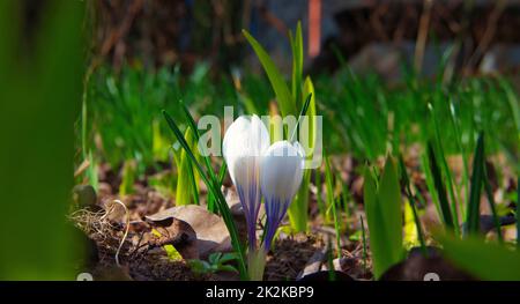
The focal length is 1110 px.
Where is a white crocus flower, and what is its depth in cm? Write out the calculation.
Position in the image: (246, 165)
Opposite edges: (243, 116), (251, 247)
Span in pixels = √((251 − 243)² + (247 − 116)²) = 131 px
True span ≈ 7.0 cm
Distance = focal length × true span ÷ span in pixels = 1110 × 7.0 ÷ 131 = 59.3 cm
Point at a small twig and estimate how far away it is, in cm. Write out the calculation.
Position in the image: (126, 230)
Opposite edges: (119, 266), (121, 202)
Span in pixels = √((121 − 119)² + (266 − 202)²) = 64 px
True span ≈ 3.5 cm
Distance = focal length × true span ÷ span in pixels = 1110 × 3.5 ÷ 64 = 60.7 cm
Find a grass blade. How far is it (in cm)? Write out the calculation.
Position in the image: (217, 195)
Opposite edges: (163, 110), (246, 277)
Span in pixels = √((246 − 163)² + (277 − 110)²) = 186 px
True span ≈ 10.2 cm
Distance = focal length × true span ÷ span in pixels = 1110 × 10.2 ÷ 186 = 60.9 cm
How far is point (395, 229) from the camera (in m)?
0.57
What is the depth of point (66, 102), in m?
0.42
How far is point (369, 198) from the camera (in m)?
0.56
